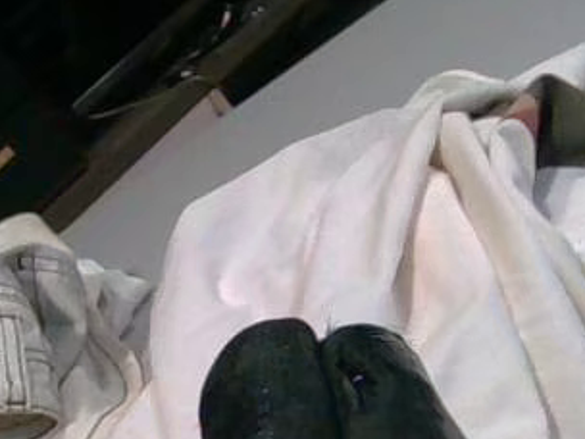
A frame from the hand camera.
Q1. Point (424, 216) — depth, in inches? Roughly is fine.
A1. Around 10 inches.

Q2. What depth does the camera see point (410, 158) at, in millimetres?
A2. The depth is 275 millimetres.

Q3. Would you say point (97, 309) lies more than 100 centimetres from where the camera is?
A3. no

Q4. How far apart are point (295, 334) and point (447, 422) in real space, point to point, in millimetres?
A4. approx 22 millimetres

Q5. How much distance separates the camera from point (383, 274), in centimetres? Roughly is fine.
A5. That's 24 centimetres.

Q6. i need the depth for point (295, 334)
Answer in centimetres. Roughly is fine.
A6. Looks like 9 centimetres.

